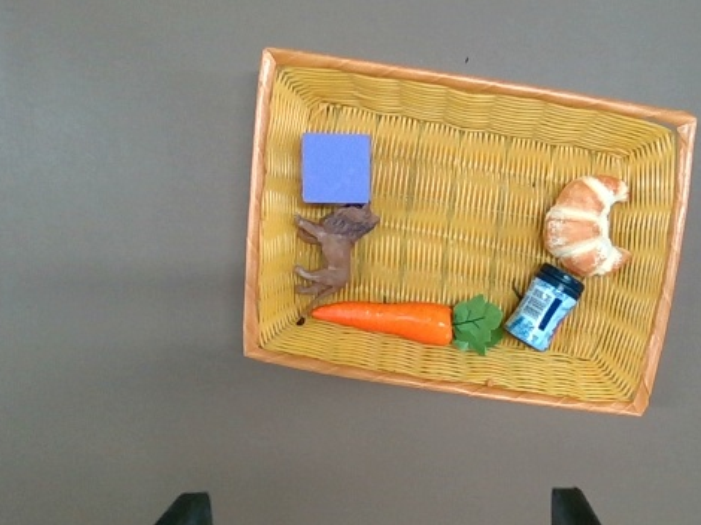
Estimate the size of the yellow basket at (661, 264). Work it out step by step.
Actual span ≈ 39.7 cm
Edges: (249, 202), (676, 268)
Span in the image = √((676 − 249)² + (268 − 202)²) = 432 px
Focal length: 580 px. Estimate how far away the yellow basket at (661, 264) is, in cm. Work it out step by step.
Distance = focal length × actual span ÷ span in the image = 580 × 39.7 ÷ 432 = 53.3 cm
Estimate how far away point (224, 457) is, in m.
0.625
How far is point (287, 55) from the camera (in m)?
0.496
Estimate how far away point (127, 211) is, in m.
0.588
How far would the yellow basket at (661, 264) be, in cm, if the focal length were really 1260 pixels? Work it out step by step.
Distance = focal length × actual span ÷ span in the image = 1260 × 39.7 ÷ 432 = 115.8 cm
